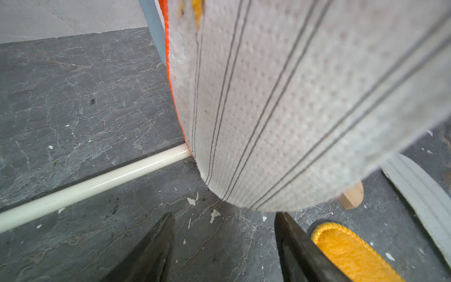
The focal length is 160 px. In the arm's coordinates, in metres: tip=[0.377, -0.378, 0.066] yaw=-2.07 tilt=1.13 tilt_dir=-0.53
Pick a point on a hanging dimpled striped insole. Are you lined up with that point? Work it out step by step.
Hanging dimpled striped insole: pixel (293, 98)
Spot straight below the gripper: (220, 235)
Error right in the image ≈ 0.012 m
Error up in the image ≈ 0.016 m
Image right, in the arm's axes = (cos(yaw), sin(yaw)) = (cos(-2.07), sin(-2.07)) = (-0.479, -0.878)
Image up, in the arm's axes = (-sin(yaw), cos(yaw)) = (0.878, -0.479)
Move = error right * image right + error up * image up = 0.012 * (-0.479, -0.878) + 0.016 * (0.878, -0.479) = (0.008, -0.018) m
Goal = tip + move = (0.377, -0.378) + (0.008, -0.018) = (0.385, -0.396) m
Distance to move = sqrt(0.008^2 + (-0.018)^2) = 0.01970 m
Lined up (within 0.02 m)? 0.01970 < 0.02, so yes
